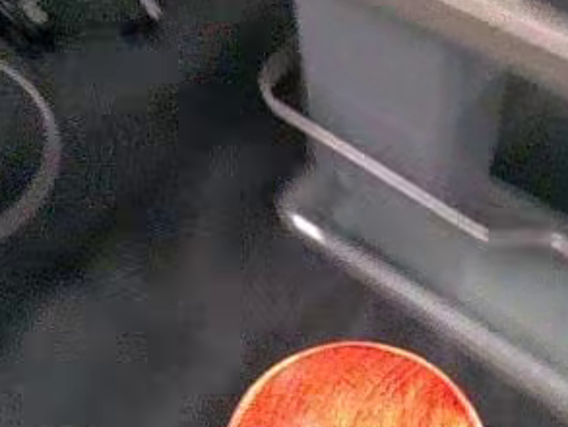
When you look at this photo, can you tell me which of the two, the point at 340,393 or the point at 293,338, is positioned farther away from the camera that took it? The point at 293,338
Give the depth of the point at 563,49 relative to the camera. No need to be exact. 16 centimeters
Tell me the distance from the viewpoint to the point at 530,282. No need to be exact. 30 centimeters
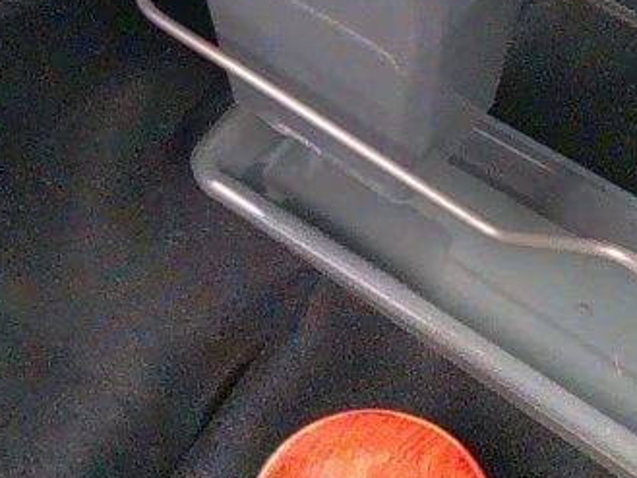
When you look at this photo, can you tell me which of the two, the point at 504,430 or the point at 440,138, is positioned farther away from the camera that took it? The point at 504,430
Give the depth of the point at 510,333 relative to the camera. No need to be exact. 21 centimeters
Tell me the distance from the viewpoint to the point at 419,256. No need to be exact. 22 centimeters
